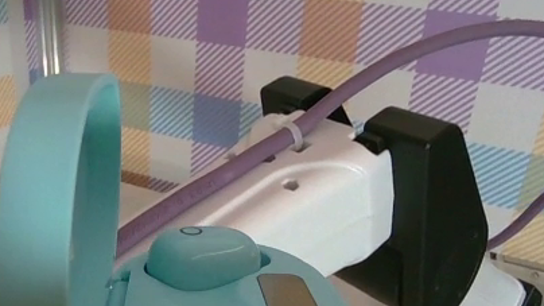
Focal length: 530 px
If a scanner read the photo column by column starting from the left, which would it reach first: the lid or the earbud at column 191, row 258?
the lid
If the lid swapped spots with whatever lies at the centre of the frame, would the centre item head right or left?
left
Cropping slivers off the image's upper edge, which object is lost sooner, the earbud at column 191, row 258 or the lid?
the lid
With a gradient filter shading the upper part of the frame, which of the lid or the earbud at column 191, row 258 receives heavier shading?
the lid
